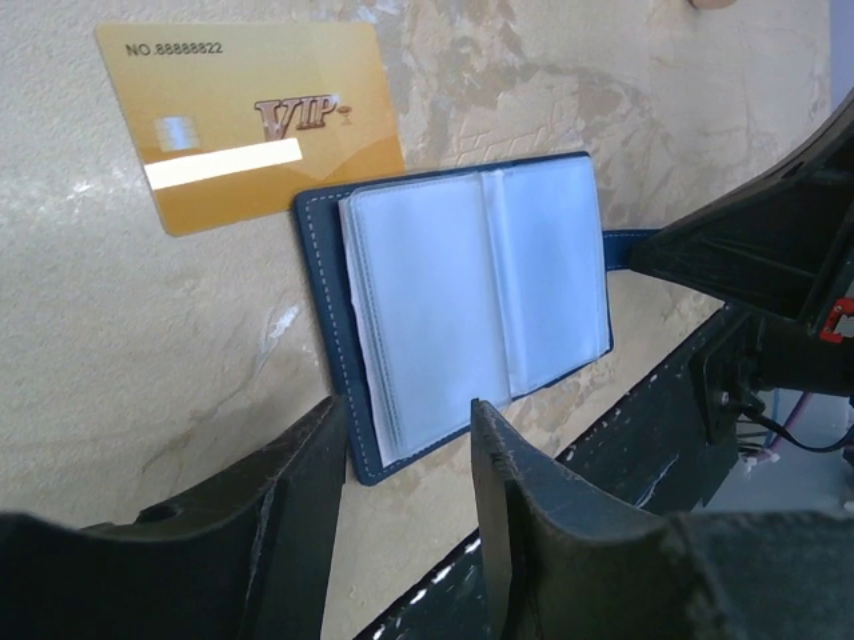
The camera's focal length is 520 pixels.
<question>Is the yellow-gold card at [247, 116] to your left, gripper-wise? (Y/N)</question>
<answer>Y</answer>
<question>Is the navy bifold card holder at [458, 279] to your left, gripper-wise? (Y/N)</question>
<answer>N</answer>
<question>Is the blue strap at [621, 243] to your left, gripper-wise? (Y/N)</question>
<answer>N</answer>
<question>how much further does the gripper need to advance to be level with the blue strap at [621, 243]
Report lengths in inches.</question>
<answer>5.0 inches in the pointing direction.</answer>
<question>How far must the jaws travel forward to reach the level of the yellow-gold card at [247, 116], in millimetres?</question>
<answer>66 millimetres or so.</answer>
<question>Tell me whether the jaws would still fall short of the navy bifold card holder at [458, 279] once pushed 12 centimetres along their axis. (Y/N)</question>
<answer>N</answer>
